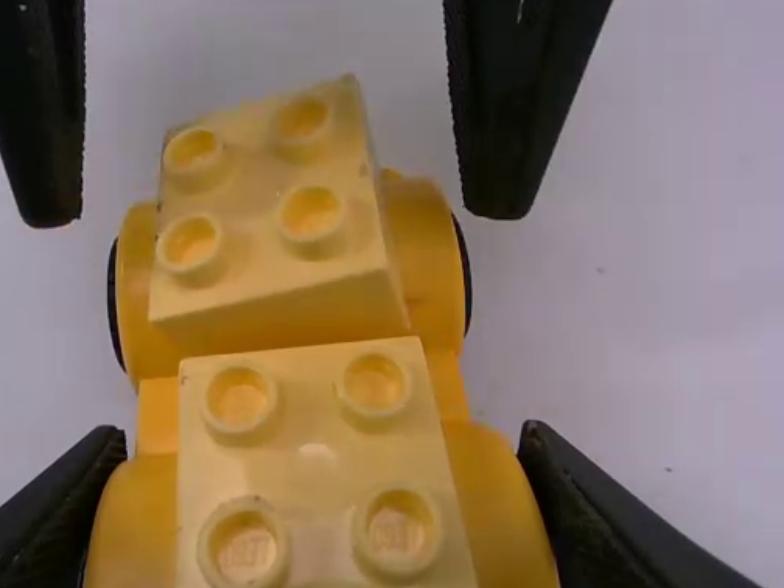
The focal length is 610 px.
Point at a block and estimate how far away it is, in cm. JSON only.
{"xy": [316, 490], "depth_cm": 6.7}
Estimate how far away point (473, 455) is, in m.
0.08
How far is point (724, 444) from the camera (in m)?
0.11
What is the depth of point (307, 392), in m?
0.07
